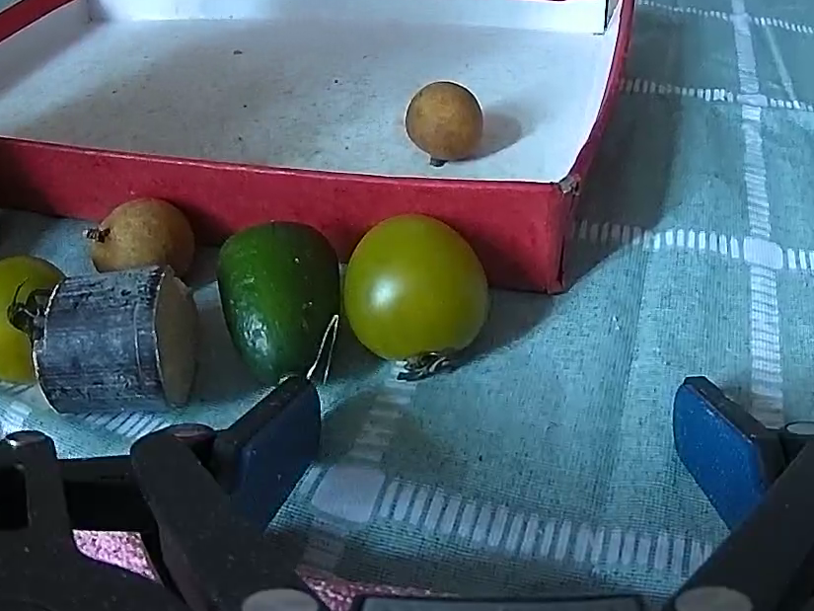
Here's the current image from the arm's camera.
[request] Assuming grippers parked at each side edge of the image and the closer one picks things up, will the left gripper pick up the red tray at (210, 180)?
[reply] yes
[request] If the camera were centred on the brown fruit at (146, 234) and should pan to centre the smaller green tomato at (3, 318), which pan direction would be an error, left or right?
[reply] right
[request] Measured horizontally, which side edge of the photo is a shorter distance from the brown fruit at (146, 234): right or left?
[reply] left
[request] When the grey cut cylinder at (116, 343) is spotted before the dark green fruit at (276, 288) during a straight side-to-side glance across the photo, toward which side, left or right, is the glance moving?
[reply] right
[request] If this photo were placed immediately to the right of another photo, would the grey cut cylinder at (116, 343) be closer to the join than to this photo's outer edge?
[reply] yes
